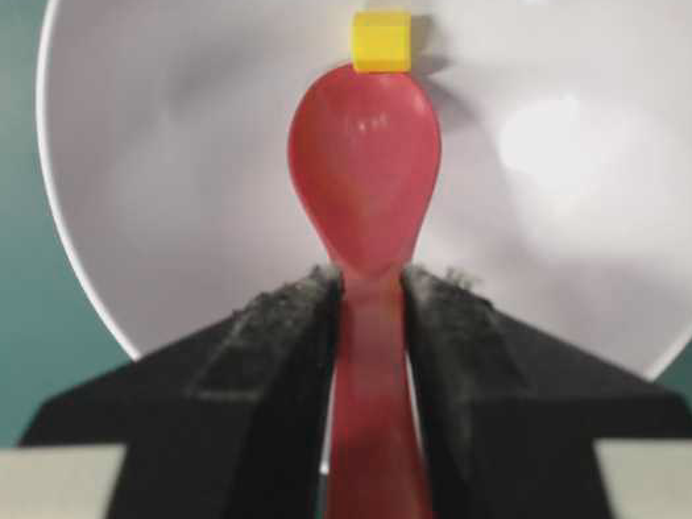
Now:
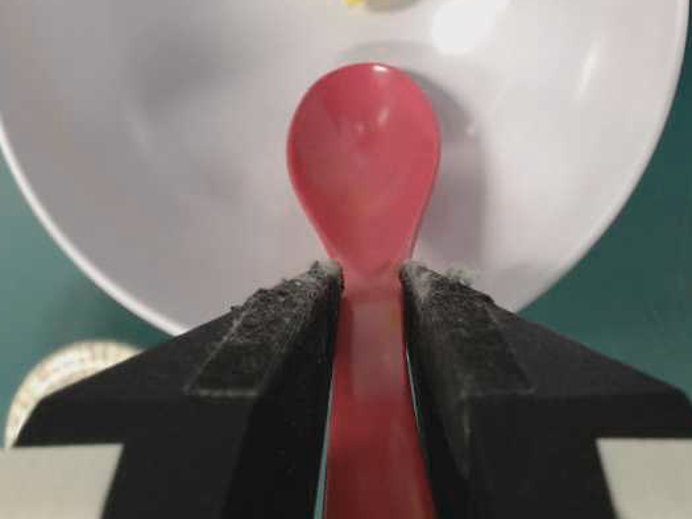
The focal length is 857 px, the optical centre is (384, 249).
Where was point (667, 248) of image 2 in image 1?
out of view
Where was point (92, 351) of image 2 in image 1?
hidden
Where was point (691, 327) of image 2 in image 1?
out of view
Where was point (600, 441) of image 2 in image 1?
on the gripper
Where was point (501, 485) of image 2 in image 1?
on the gripper
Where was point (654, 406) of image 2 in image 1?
on the gripper
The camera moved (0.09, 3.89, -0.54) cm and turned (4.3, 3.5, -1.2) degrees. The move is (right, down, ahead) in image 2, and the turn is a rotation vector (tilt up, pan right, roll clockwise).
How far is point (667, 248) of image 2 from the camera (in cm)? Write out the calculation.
Same point in image 1: out of view, so can't triangulate
Depth by eye ≈ 24.0 cm
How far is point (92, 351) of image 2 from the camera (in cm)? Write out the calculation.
Same point in image 1: hidden, so can't triangulate
Depth by eye ≈ 21.4 cm
